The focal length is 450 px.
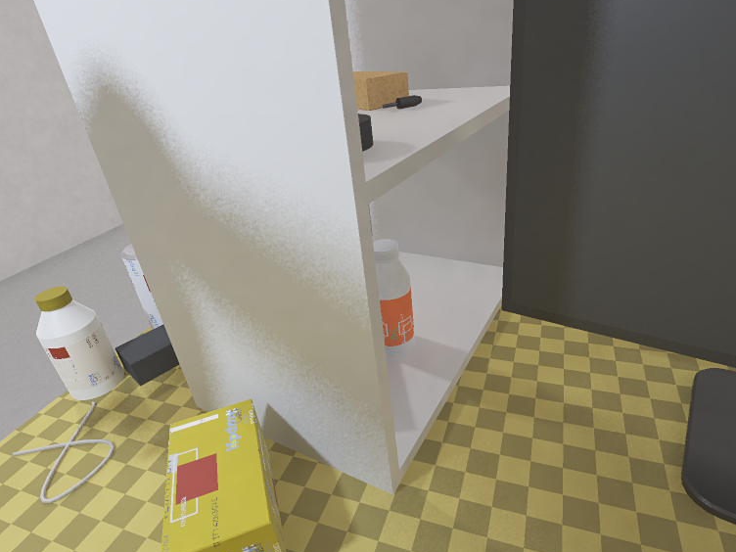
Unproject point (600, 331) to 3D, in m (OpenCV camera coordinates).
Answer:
(0.203, 0.048, 0.389)

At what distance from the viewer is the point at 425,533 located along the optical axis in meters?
0.330

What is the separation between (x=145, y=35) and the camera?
266 mm

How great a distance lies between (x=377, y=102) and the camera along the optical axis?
474 millimetres

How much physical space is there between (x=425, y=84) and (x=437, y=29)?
0.063 m

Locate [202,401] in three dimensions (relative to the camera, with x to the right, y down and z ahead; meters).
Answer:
(-0.171, 0.130, 0.465)

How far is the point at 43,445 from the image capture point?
0.454m

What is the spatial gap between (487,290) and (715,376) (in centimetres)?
25.4

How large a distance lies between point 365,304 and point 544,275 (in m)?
0.199

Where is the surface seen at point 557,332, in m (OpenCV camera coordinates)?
(0.221, 0.065, 0.519)

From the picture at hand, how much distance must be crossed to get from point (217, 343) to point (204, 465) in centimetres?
10.3

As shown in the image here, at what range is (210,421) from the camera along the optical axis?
363 mm

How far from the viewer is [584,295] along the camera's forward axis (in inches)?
15.05

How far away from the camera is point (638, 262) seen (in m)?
0.345

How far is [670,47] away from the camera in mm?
277

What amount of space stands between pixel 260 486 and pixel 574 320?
0.961 ft

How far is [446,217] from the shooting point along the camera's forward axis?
0.651 m

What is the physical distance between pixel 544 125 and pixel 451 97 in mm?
180
